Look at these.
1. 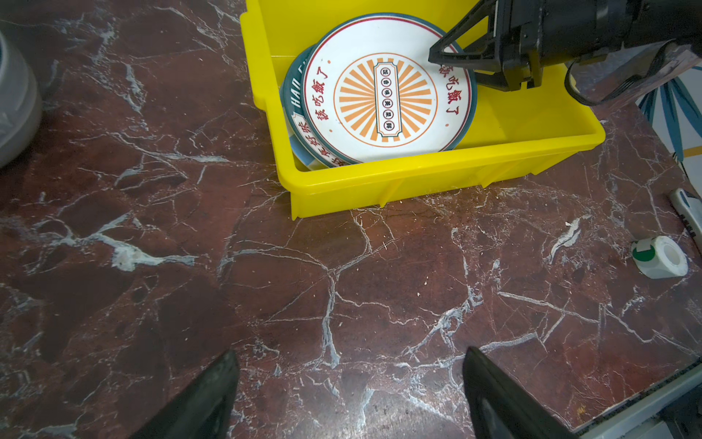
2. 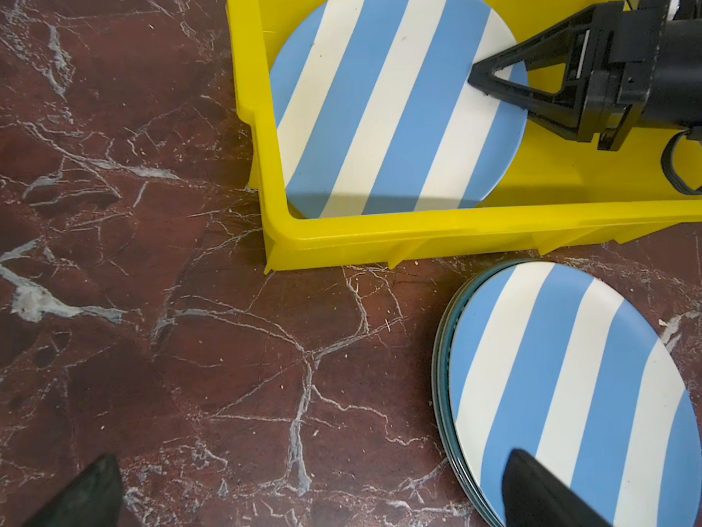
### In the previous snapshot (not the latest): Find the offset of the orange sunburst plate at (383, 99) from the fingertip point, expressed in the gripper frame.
right 4.1 centimeters, then up 7.5 centimeters, then forward 24.8 centimeters

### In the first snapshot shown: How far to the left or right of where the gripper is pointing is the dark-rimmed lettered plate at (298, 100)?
left 5.4 centimeters

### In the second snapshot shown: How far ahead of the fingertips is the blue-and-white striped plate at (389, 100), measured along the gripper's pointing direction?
25.0 centimeters

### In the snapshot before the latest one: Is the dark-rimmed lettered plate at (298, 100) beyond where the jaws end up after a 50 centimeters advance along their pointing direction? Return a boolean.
false

